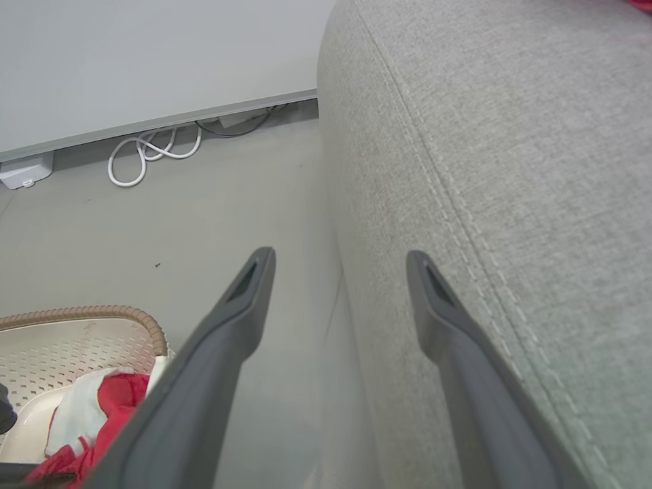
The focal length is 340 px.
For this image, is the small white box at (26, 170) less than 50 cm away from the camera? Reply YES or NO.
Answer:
NO
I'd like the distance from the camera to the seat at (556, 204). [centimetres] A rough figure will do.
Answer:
11 cm
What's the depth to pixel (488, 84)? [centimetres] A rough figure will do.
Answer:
14 cm
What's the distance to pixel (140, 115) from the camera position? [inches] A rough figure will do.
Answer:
25 in
